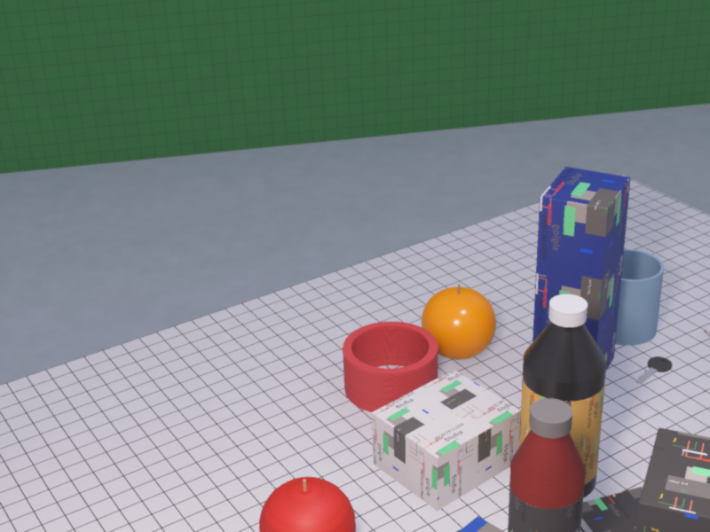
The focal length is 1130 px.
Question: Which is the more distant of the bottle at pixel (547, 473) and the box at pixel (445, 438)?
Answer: the box

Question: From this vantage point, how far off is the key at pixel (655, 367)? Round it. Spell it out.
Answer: forty-five inches

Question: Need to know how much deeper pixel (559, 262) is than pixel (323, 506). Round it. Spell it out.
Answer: seven inches

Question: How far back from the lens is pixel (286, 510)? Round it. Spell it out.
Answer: thirty-four inches

